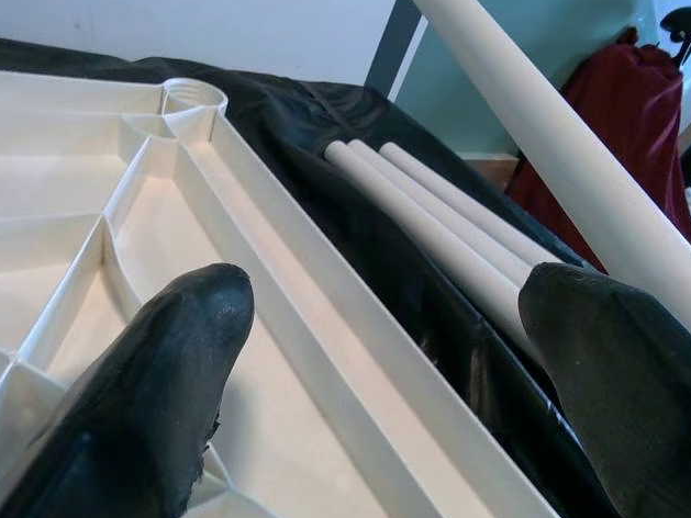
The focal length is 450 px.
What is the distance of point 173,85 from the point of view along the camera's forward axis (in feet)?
1.188

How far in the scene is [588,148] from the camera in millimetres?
226

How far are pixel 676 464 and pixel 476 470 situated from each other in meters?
0.161

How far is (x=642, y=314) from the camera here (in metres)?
0.071

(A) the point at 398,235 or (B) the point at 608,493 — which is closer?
(B) the point at 608,493

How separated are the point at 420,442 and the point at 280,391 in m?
0.072

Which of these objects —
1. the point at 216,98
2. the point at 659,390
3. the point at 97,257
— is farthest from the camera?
the point at 216,98

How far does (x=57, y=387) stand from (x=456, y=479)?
17.0 cm

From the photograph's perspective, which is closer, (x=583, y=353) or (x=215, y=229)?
(x=583, y=353)

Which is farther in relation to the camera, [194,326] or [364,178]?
[364,178]

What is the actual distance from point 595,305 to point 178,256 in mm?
215

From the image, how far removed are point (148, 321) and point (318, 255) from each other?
20.7 cm

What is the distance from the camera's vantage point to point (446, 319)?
29.4 centimetres

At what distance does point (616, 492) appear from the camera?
2.71 inches

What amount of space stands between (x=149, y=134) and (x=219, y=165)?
52 millimetres

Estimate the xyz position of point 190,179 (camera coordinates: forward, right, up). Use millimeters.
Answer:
(288, -101, 52)

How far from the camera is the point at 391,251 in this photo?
13.23 inches

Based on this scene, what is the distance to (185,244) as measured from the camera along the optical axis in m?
0.253

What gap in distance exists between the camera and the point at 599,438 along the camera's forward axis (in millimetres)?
73

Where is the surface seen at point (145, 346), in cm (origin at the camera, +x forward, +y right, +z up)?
(6.5, -2.9, -1.3)

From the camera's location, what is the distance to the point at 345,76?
0.697 metres

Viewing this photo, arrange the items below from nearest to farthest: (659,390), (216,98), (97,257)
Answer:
(659,390) < (97,257) < (216,98)

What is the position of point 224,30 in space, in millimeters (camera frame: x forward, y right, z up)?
(539, -148, 281)
